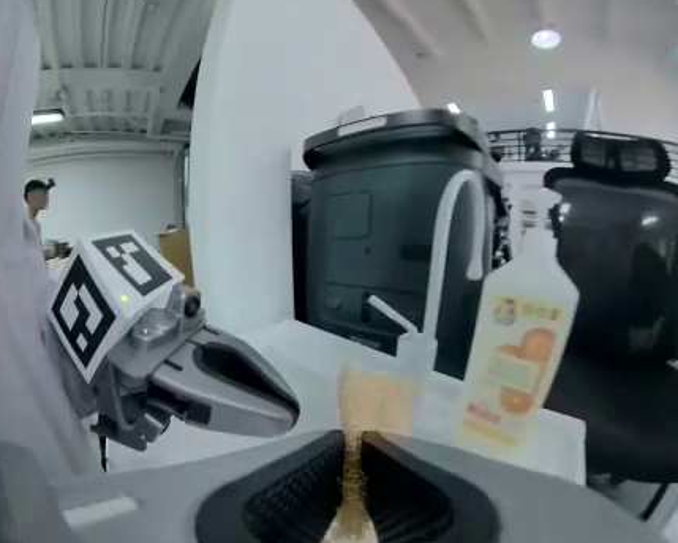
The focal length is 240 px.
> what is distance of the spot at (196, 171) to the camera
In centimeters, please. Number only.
60.4
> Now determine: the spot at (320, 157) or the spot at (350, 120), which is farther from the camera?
spot at (350, 120)
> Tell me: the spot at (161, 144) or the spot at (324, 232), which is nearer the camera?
spot at (324, 232)
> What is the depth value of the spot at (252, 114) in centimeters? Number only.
58.8
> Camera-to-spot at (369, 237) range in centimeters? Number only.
62.8
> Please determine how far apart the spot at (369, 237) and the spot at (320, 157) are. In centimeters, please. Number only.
29.3
